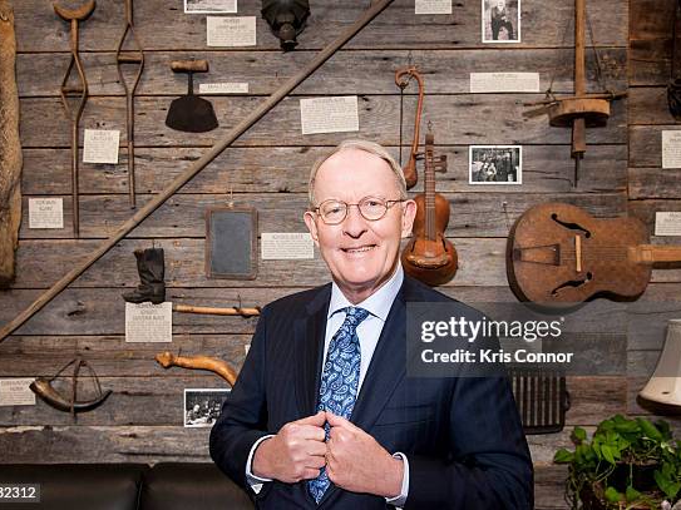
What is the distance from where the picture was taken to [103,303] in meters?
2.60

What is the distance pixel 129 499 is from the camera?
219 cm

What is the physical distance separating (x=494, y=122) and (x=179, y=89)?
1.26 m

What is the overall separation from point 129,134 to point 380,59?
1.04 m

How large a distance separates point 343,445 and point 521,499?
0.40 m

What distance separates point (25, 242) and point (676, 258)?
2.53m

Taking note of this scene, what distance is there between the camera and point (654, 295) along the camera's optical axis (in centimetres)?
263

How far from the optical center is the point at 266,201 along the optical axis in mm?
2588

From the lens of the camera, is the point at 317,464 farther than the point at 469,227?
No

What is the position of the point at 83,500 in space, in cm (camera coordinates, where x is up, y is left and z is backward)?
(-82, 85, -216)

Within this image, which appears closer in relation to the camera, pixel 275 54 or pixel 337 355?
pixel 337 355

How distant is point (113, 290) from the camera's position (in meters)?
2.60

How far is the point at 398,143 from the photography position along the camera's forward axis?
8.46 ft

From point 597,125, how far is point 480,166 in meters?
0.50

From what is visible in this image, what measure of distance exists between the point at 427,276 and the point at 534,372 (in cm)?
58

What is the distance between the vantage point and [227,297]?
2590 millimetres

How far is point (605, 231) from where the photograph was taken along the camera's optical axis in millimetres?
2460

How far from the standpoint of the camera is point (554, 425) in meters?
2.51

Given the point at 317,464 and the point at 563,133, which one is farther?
the point at 563,133

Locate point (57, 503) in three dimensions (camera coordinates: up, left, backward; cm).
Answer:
(-82, 94, -215)

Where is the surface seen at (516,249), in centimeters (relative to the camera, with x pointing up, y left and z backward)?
(2, -67, -247)
